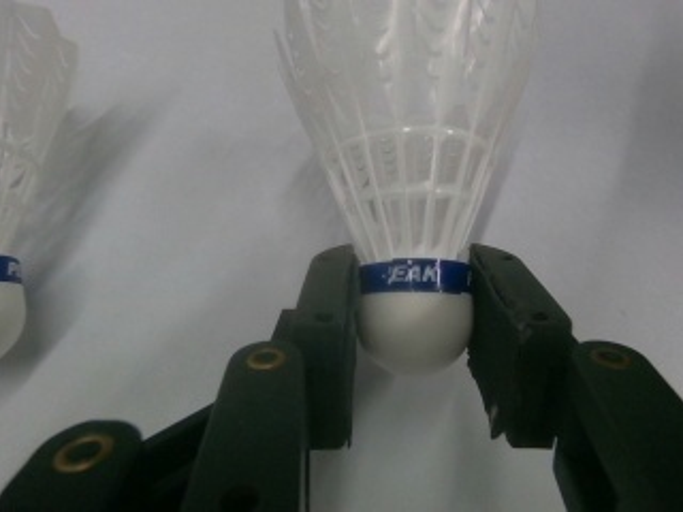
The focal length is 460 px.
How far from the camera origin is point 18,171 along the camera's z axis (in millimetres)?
108

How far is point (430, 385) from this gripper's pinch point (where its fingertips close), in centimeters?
3.1

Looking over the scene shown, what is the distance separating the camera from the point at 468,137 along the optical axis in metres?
0.077

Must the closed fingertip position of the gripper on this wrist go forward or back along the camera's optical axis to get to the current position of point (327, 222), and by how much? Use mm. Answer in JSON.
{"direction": "forward", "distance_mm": 29}

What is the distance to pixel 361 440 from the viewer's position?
11.4 cm

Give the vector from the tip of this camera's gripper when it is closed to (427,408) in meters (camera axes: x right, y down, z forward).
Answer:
(0.006, 0.033, 0.008)

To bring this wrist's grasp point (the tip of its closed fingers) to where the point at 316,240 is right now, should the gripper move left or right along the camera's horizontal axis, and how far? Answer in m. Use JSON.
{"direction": "left", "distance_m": 0.024}

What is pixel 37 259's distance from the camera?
4.90 inches

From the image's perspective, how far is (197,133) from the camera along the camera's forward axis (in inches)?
5.87

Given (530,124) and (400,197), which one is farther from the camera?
(530,124)

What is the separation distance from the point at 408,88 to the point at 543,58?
148 mm

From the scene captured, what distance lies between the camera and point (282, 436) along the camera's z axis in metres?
0.056

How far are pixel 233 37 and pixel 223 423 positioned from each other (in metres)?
0.153

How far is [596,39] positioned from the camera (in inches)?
7.91

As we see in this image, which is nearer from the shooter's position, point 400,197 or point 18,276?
point 400,197

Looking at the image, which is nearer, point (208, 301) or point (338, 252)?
point (338, 252)

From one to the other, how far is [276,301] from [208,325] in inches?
0.73

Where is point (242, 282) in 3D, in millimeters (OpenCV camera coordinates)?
(-27, 7, 128)

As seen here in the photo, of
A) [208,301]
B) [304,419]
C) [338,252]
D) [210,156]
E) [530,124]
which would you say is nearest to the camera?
[304,419]

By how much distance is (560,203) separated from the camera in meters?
0.156

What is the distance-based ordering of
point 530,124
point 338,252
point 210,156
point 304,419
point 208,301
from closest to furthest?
point 304,419
point 338,252
point 208,301
point 210,156
point 530,124

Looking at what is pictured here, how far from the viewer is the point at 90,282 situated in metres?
0.123

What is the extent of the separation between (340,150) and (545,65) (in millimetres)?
150

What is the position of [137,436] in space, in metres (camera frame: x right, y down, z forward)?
(-0.027, 0.024, 0.062)

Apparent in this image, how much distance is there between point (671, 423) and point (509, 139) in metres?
0.130

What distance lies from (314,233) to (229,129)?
0.153 feet

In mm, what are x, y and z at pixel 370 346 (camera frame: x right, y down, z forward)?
(5, 16, 84)
